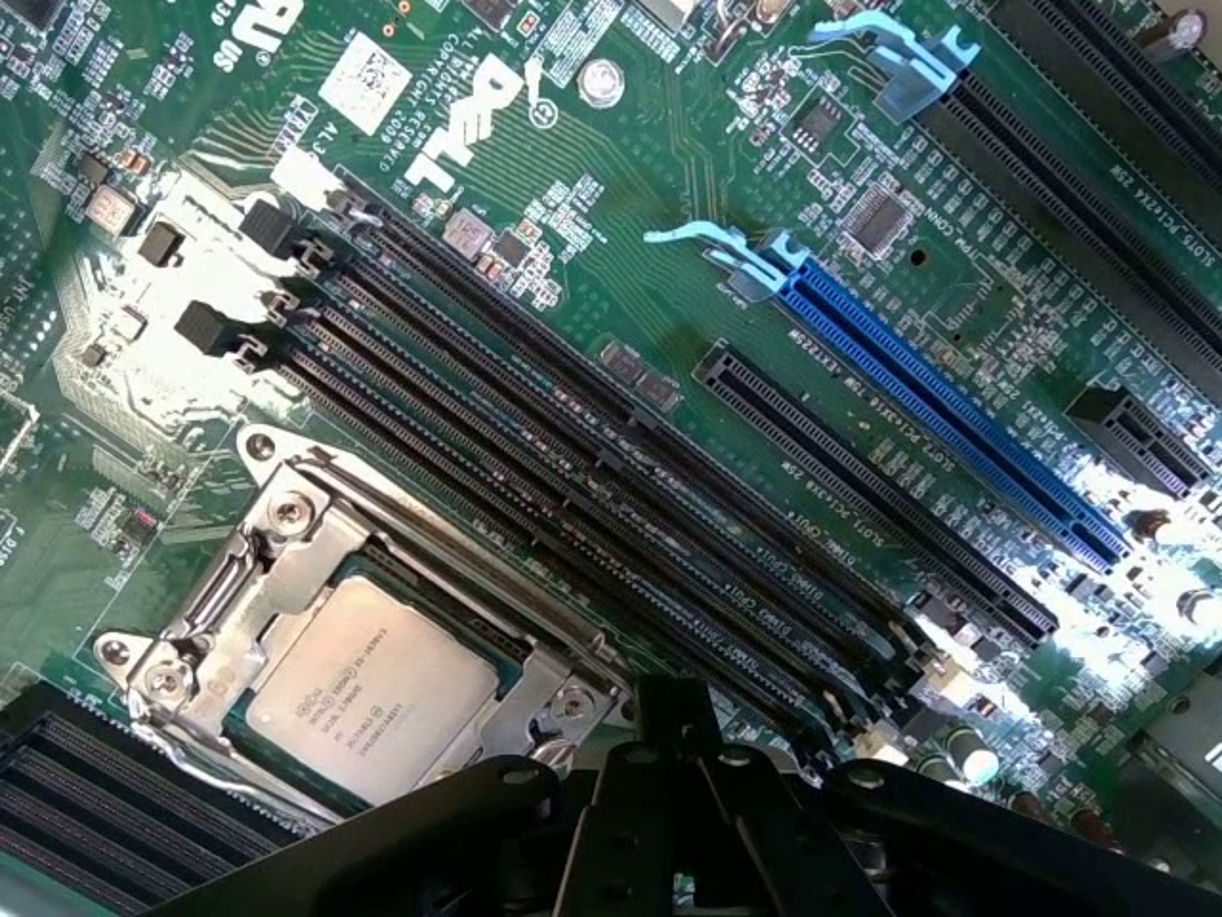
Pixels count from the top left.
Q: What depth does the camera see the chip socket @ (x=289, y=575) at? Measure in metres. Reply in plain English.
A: Measured from the camera, the chip socket @ (x=289, y=575) is 0.145 metres away.
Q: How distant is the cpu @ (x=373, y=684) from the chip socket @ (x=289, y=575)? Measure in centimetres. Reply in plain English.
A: As the crow flies, the chip socket @ (x=289, y=575) to the cpu @ (x=373, y=684) is 2.7 centimetres.
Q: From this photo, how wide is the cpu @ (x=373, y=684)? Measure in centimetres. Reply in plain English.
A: The cpu @ (x=373, y=684) is roughly 3.7 centimetres across.
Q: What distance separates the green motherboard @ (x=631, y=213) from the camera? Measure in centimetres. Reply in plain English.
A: The distance between the lens and the green motherboard @ (x=631, y=213) is 13.7 centimetres.
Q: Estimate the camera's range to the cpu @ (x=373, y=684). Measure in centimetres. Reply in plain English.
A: The camera is separated from the cpu @ (x=373, y=684) by 15.0 centimetres.
